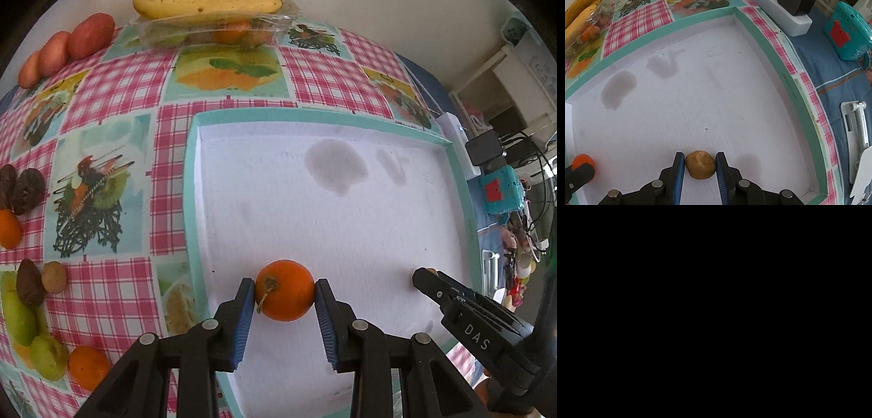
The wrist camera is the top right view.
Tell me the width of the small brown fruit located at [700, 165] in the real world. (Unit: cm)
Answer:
2.3 centimetres.
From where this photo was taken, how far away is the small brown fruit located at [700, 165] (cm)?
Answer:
11.0 centimetres.
